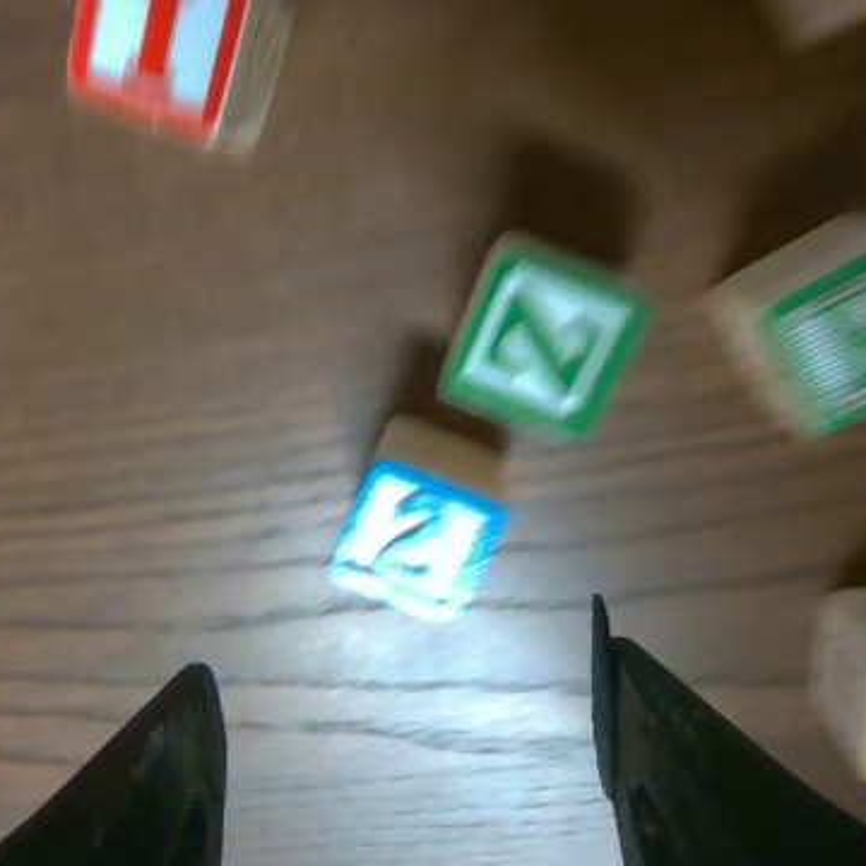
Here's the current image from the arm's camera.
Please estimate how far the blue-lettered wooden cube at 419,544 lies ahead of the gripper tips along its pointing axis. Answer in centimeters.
6.4 cm
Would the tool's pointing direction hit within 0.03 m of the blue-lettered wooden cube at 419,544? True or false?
true
